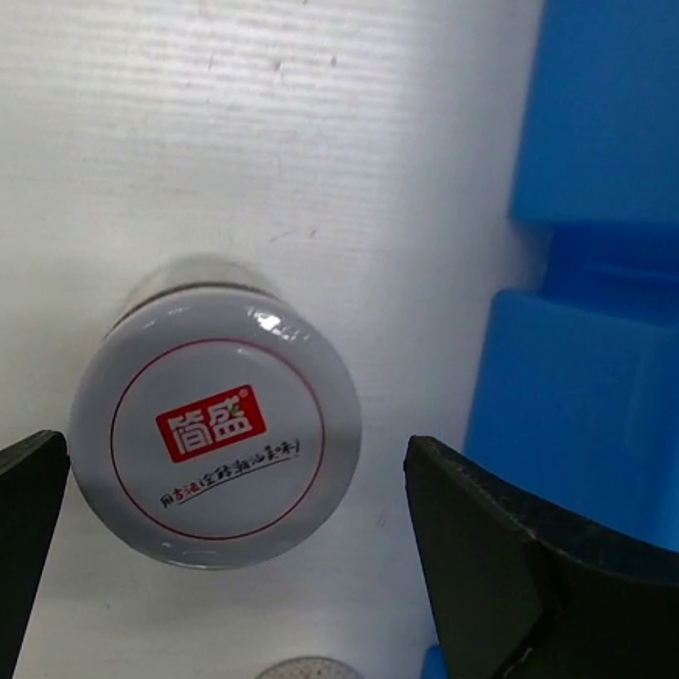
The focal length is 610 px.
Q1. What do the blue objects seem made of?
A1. Plastic, by the look of it

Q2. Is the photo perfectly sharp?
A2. No, it's a bit soft and grainy

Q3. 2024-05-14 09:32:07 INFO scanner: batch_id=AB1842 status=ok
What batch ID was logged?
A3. AB1842

Q4. Give your best guess for how wide the upright grey-white-cap jar seen at 215,432 is. Roughly is fine.
A4. Maybe 61 millimetres.

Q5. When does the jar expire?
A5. Can't tell from the photo

